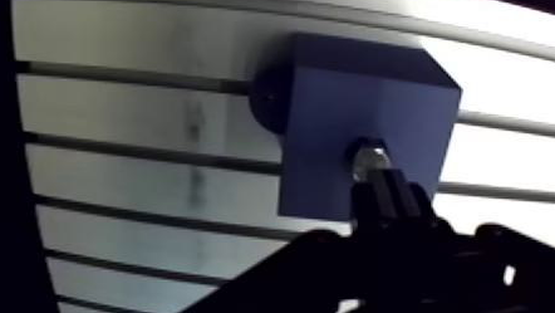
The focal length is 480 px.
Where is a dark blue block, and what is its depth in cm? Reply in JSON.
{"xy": [374, 92], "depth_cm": 20.4}
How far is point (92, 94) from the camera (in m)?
0.279
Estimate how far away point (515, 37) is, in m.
0.262
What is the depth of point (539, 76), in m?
0.271
